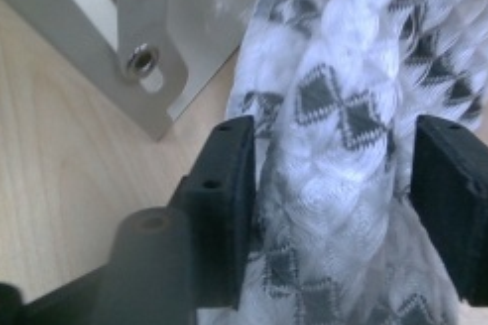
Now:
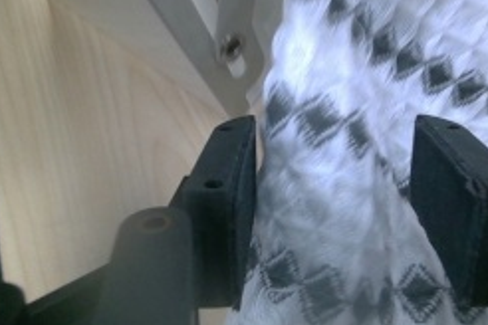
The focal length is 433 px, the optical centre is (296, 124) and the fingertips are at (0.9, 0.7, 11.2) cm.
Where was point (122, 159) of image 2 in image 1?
[21, 181]
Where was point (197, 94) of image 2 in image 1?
[111, 107]
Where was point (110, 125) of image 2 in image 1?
[8, 140]
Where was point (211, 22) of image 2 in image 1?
[110, 33]
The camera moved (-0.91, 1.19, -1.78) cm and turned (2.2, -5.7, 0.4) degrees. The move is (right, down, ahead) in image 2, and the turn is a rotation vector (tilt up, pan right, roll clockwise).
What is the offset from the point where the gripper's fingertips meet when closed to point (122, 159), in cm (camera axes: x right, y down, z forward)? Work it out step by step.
In image 1: (21, 181)
Lens distortion: small
With the camera's turn undone = (21, 181) rotated by (-2.2, 5.7, -0.4) degrees = (77, 196)
Disparity in x = 77 − 122 = -45 px
Pixels from centre = 77 − 296 = -219 px
Depth = (focal length × move right − pixels from centre × move ahead) ÷ disparity = (433 × (-0.91) − (-219) × (-1.78)) ÷ (-45) = (-394.03 − 389.82) ÷ (-45) = -783.85 ÷ (-45) = 17.4 cm
Right of the camera = (x − centre x) × depth ÷ focal length = (122 − 296) × 17.4 ÷ 433 = -7.0 cm
Down from the camera = (y − centre y) × depth ÷ focal length = (159 − 124) × 17.4 ÷ 433 = 1.4 cm
From the fingertips = (right, down, depth) − fingertips = (-7.0, 1.4, 17.4) − (0.9, 0.7, 11.2) = (-7.9, 0.7, 6.2) cm
Between the fingers? no
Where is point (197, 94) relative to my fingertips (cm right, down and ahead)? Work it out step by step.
In image 1: (111, 107)
Lens distortion: small
With the camera's turn undone = (111, 107) rotated by (-2.2, 5.7, -0.4) degrees = (160, 125)
Disparity in x = 160 − 197 = -37 px
Pixels from centre = 160 − 296 = -136 px
Depth = (focal length × move right − pixels from centre × move ahead) ÷ disparity = (433 × (-0.91) − (-136) × (-1.78)) ÷ (-37) = (-394.03 − 242.08) ÷ (-37) = -636.11 ÷ (-37) = 17.2 cm
Right of the camera = (x − centre x) × depth ÷ focal length = (197 − 296) × 17.2 ÷ 433 = -3.9 cm
Down from the camera = (y − centre y) × depth ÷ focal length = (94 − 124) × 17.2 ÷ 433 = -1.2 cm
From the fingertips = (right, down, depth) − fingertips = (-3.9, -1.2, 17.2) − (0.9, 0.7, 11.2) = (-4.8, -1.9, 6.0) cm
Between the fingers? no
